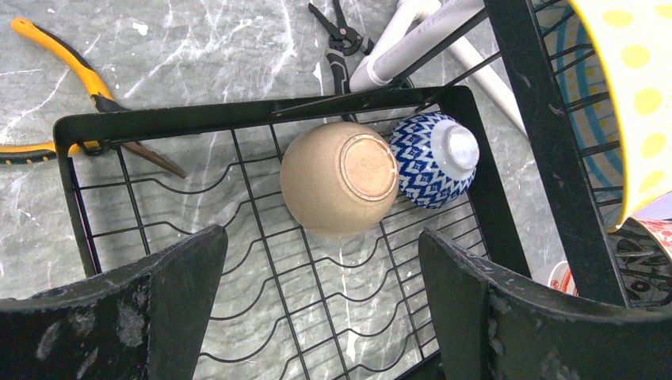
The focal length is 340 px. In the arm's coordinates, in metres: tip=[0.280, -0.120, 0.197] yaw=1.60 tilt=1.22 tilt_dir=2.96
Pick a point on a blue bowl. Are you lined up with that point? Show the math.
Blue bowl: pixel (433, 159)
Spot straight below the gripper: (225, 260)
Error right in the image: about 0.185 m
Error up in the image: about 0.109 m
Image right, in the arm's axes = (cos(yaw), sin(yaw)) = (cos(1.60), sin(1.60)) = (-0.029, 1.000)
Image up, in the arm's axes = (-sin(yaw), cos(yaw)) = (-1.000, -0.029)
Move = error right * image right + error up * image up = 0.185 * (-0.029, 1.000) + 0.109 * (-1.000, -0.029) = (-0.114, 0.182) m
Target = tip + move = (0.280, -0.120) + (-0.114, 0.182) = (0.166, 0.062) m
Distance to move = sqrt((-0.114)^2 + 0.182^2) = 0.215 m
Lined up (within 0.02 m)? 0.215 >= 0.02, so no
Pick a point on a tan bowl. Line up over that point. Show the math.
Tan bowl: pixel (339, 176)
Spot straight below the gripper: (225, 260)
Error right in the image: about 0.064 m
Error up in the image: about 0.064 m
Image right, in the arm's axes = (cos(yaw), sin(yaw)) = (cos(1.60), sin(1.60)) = (-0.029, 1.000)
Image up, in the arm's axes = (-sin(yaw), cos(yaw)) = (-1.000, -0.029)
Move = error right * image right + error up * image up = 0.064 * (-0.029, 1.000) + 0.064 * (-1.000, -0.029) = (-0.066, 0.062) m
Target = tip + move = (0.280, -0.120) + (-0.066, 0.062) = (0.214, -0.058) m
Distance to move = sqrt((-0.066)^2 + 0.062^2) = 0.091 m
Lined up before the move (within 0.02 m)? 0.091 >= 0.02, so no
